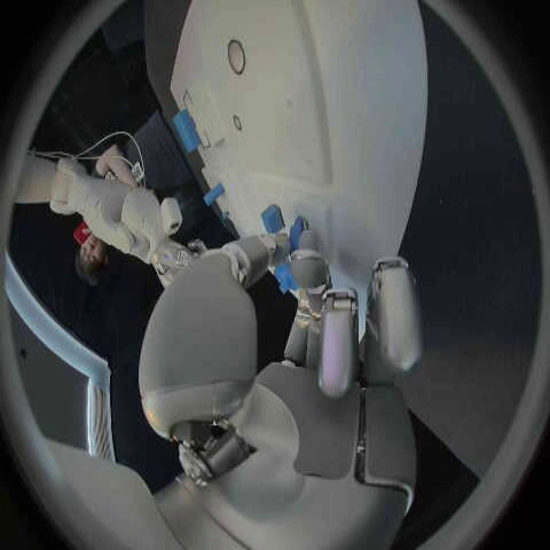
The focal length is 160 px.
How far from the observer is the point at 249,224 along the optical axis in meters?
0.25

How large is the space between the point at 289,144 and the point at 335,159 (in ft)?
0.11

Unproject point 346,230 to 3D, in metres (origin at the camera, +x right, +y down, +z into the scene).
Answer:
(0.054, -0.028, 0.111)

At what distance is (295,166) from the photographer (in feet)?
0.34

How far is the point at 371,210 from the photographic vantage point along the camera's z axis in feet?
0.28

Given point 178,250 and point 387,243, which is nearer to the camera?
point 387,243

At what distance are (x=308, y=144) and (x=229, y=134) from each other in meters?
0.11

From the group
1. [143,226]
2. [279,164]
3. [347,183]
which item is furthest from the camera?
[143,226]

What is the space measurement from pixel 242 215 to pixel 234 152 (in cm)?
10.6

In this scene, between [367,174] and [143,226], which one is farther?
[143,226]

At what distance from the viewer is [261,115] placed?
91mm

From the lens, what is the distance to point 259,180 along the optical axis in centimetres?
15.4

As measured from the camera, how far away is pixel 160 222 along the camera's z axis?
239 millimetres

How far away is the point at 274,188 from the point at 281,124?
0.199 ft

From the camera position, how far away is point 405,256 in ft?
0.28

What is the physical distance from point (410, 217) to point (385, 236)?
0.02 m

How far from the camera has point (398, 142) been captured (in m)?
0.05

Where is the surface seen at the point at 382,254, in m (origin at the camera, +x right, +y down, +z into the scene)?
(0.076, -0.012, 0.096)

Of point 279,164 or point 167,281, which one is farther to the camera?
point 167,281

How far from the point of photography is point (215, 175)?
249mm

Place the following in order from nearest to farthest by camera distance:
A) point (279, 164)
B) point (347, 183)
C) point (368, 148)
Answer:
point (368, 148) < point (347, 183) < point (279, 164)

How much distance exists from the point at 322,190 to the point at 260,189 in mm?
84

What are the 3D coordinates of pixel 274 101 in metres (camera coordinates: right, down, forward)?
(-0.002, -0.090, 0.076)
